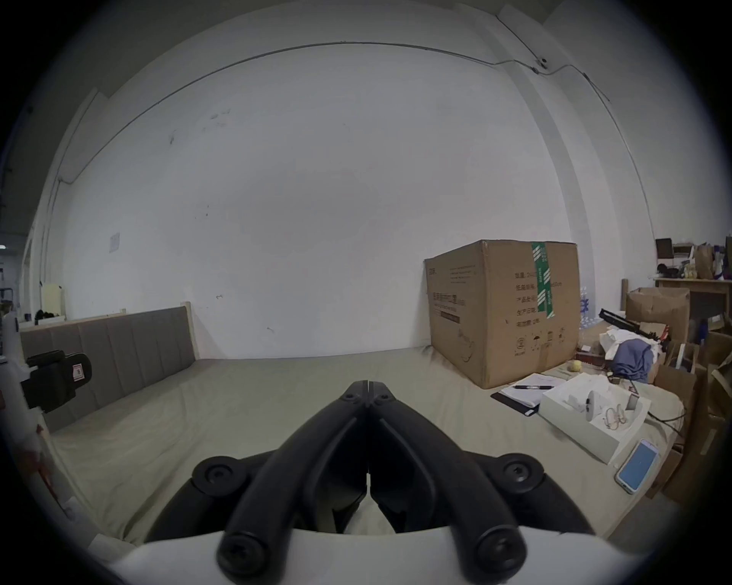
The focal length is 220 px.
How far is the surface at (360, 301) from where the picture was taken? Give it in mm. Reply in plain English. The camera is separated from the surface at (360, 301) by 1203 mm.
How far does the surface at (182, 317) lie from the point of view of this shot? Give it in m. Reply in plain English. The distance between the lens and the surface at (182, 317) is 1.039 m.
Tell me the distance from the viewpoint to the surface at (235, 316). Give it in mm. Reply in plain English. The distance from the camera to the surface at (235, 316) is 1164 mm.
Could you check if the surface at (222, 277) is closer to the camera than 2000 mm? yes
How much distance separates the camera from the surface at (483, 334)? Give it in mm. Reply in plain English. The surface at (483, 334) has a depth from the camera of 632 mm.
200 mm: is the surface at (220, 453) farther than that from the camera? yes
